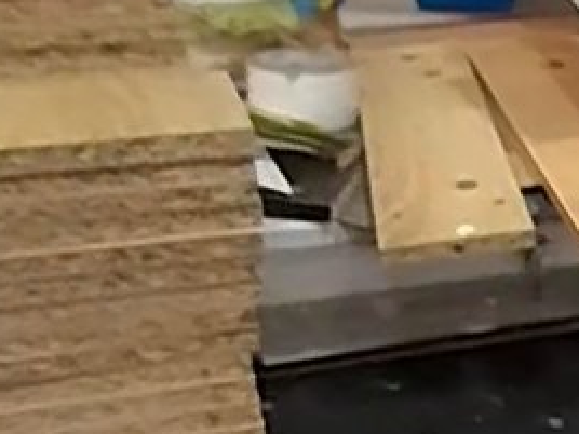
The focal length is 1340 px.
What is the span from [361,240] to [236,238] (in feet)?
0.740

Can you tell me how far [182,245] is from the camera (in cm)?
59.3

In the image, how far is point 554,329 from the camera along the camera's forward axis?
0.862 meters

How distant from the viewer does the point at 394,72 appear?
38.85 inches

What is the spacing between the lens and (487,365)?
854 mm

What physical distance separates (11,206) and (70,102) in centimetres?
9.2

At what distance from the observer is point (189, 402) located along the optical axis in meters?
0.623

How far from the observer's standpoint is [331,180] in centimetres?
83.4

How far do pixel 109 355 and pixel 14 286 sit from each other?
0.052m

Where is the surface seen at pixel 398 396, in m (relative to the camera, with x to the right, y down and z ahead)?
(0.069, 0.113, 0.848)

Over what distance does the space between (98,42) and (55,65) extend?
0.023 metres

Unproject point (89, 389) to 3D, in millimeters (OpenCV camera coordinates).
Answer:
(-86, 76, 609)

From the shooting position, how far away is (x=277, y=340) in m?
0.817

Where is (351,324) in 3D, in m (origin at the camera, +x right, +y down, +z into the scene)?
(0.038, 0.067, 0.829)

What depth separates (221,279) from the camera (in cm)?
60.0

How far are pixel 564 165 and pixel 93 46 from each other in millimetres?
322

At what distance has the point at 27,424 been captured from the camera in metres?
0.609

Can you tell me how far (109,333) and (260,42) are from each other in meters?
0.396
